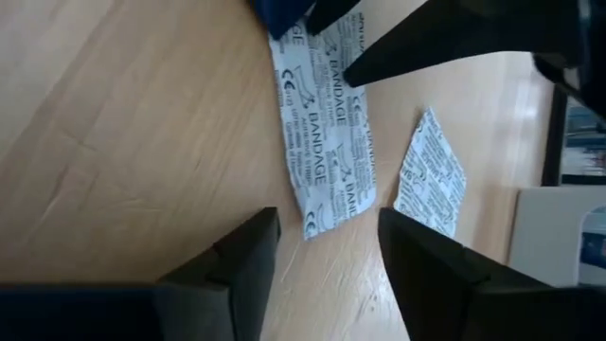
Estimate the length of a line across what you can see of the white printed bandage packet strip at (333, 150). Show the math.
Physical size ≈ 7.3 cm
Edge pixels: (317, 36), (343, 220)
Size in the image = sqrt((343 - 317)^2 + (220 - 36)^2) = 186 px
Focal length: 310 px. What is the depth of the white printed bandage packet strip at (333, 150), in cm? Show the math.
Depth = focal length * physical size / size in the image = 310 * 7.3 / 186 = 12.2 cm
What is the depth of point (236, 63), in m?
0.091
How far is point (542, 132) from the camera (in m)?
0.449
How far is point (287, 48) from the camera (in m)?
0.105
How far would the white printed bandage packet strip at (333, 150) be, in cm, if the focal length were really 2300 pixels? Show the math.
Depth = focal length * physical size / size in the image = 2300 * 7.3 / 186 = 90.3 cm
